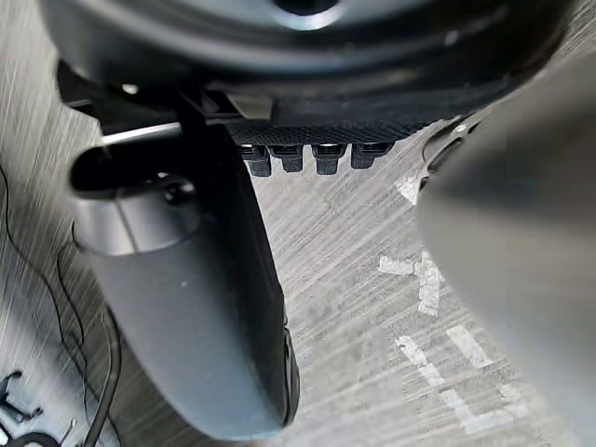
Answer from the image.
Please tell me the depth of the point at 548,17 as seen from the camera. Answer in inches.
1.7

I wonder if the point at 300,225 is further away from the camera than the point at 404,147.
yes

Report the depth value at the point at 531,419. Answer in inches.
25.3

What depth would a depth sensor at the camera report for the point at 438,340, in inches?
26.8

